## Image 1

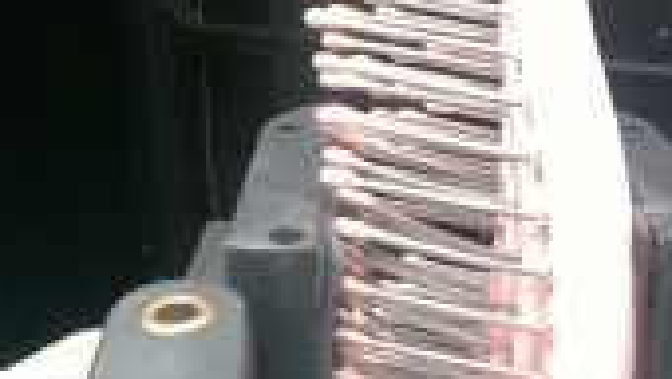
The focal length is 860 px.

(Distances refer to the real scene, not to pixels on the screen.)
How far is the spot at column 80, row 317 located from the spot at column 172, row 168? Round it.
Around 1 ft.
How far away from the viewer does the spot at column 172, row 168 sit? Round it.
Around 5 ft.
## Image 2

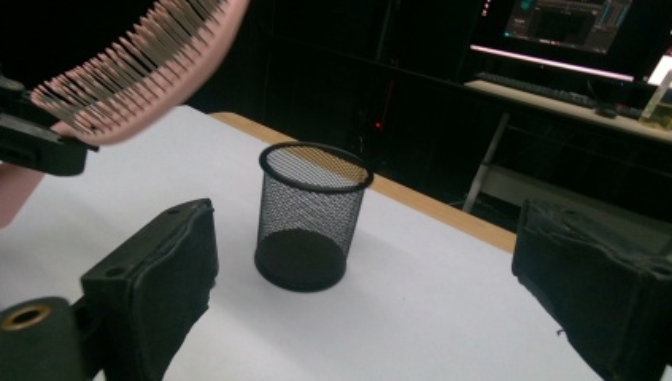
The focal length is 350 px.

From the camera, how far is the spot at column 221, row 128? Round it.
Around 2 ft.
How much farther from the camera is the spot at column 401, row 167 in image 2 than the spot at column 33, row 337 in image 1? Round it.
2 ft.
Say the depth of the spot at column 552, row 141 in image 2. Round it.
Around 5 ft.
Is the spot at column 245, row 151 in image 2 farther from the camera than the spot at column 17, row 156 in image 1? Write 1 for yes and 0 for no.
0
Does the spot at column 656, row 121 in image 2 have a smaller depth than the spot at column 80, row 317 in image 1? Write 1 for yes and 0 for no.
1
